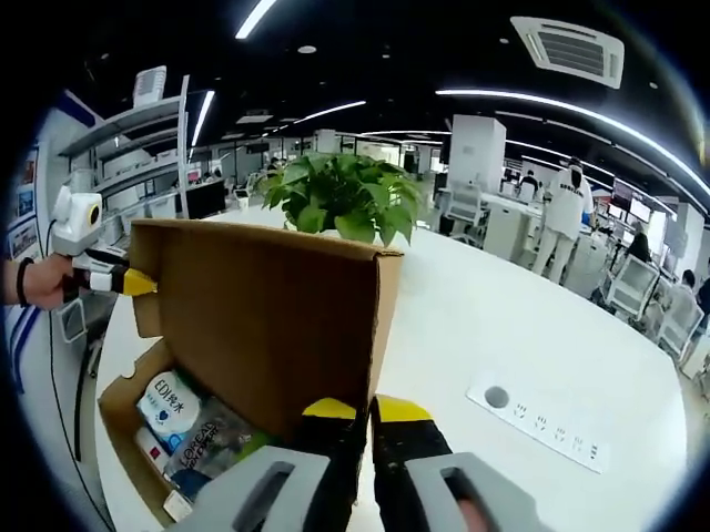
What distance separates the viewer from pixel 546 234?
188.1cm

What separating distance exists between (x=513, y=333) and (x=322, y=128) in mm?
6655

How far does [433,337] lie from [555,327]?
32.9 cm

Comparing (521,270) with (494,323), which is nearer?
(494,323)

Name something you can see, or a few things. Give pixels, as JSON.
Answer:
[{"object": "crinkly plastic pouches", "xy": [169, 405]}, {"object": "open brown shoe box", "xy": [120, 408]}, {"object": "brown corrugated cardboard lid", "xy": [261, 321]}]

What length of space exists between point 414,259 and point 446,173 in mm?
5167

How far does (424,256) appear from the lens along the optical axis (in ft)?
2.358

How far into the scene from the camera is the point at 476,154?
13.864 feet

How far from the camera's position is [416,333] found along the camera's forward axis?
0.408 metres

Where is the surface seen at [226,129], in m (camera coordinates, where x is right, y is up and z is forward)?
(-3.666, 4.119, 4.285)

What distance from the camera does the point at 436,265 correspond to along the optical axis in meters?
0.665

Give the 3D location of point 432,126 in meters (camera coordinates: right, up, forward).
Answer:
(1.609, 3.927, 4.643)

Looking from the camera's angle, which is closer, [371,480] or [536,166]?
[371,480]

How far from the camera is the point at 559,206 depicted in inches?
63.46

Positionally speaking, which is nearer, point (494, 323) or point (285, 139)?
point (494, 323)

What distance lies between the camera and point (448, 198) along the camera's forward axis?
2958 millimetres

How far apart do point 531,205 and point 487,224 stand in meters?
2.379

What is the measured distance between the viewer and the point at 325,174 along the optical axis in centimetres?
42.4
